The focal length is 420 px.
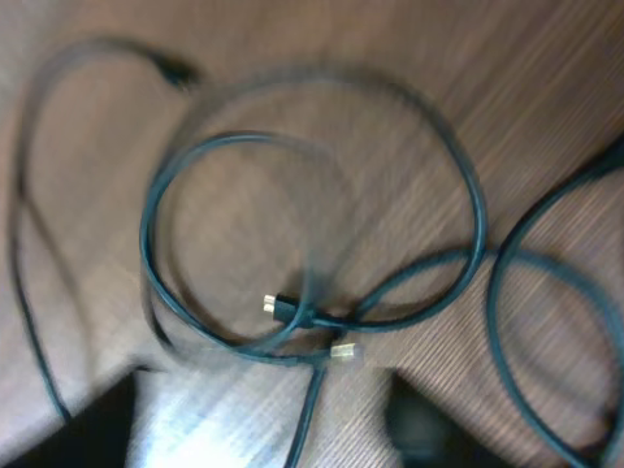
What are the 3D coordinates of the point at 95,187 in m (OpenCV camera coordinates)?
(-0.143, -0.031, 0.264)

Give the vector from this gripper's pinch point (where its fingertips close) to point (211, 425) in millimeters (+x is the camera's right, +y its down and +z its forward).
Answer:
(-47, 74, 140)

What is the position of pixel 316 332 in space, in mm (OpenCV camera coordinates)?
(2, 52, 226)

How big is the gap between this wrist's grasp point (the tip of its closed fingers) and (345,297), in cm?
13.3

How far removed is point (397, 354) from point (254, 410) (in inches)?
3.29

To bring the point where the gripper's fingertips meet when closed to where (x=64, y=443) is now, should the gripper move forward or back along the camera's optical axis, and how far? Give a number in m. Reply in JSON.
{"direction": "back", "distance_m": 0.037}

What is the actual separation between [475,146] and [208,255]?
0.505 feet

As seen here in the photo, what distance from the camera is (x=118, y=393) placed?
79 millimetres

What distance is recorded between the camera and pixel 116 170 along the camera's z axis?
0.858 feet

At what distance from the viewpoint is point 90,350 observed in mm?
255

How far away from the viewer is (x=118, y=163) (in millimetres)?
262

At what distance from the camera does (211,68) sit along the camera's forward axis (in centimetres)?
25.3

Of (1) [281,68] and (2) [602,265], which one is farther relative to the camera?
(1) [281,68]

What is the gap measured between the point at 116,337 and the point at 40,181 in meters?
0.123

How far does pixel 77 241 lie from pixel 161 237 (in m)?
0.065

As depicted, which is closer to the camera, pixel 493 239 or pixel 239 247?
pixel 493 239

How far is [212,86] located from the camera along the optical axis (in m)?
0.252

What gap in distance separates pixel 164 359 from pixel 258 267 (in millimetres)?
81

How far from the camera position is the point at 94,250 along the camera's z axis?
261 millimetres

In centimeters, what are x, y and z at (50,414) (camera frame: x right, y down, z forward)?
(-17.1, 11.8, 25.8)

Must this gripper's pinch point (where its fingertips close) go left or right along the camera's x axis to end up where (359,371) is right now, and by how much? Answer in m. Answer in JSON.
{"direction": "right", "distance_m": 0.034}

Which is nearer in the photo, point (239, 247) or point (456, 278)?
point (456, 278)

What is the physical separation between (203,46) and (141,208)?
108 millimetres

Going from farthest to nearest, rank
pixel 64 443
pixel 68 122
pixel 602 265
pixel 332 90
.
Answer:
pixel 68 122 → pixel 332 90 → pixel 602 265 → pixel 64 443

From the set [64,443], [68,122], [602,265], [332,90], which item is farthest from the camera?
[68,122]

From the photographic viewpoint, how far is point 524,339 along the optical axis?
20.7 cm

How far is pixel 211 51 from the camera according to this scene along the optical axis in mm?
254
